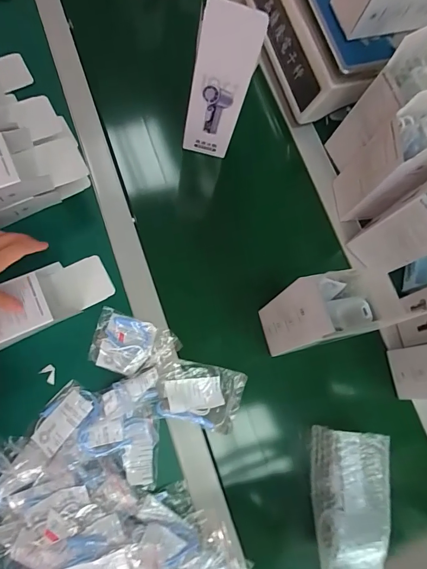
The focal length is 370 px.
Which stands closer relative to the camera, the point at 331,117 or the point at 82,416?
the point at 82,416

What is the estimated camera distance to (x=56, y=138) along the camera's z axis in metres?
0.509

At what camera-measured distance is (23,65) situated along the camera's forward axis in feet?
1.966

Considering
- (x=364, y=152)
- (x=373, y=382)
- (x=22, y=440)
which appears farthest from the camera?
(x=373, y=382)

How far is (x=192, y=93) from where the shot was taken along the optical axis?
1.679 feet

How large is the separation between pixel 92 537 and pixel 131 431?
0.122 m

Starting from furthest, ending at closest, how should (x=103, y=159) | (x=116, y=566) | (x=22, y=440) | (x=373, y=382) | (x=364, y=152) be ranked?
(x=103, y=159) → (x=373, y=382) → (x=364, y=152) → (x=22, y=440) → (x=116, y=566)

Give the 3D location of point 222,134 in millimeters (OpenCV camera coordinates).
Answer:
(10, -228, 575)

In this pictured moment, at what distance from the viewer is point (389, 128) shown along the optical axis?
0.504m

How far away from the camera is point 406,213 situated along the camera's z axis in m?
0.488

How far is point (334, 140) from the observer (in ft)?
2.047

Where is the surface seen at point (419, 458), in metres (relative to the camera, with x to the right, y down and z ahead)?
(0.402, 0.346, 0.756)

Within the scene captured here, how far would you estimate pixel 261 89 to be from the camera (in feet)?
2.255

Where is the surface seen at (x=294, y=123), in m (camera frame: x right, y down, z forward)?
(0.132, -0.270, 0.649)

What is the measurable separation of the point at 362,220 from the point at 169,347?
372mm

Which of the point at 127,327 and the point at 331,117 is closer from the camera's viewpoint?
the point at 127,327

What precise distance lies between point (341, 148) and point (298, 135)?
86 millimetres

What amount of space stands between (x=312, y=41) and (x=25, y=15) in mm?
489

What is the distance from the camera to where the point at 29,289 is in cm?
44.4

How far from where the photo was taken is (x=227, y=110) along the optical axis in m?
0.528

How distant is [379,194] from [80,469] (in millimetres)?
544

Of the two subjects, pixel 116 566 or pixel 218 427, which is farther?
pixel 218 427

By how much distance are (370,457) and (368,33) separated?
58.3cm
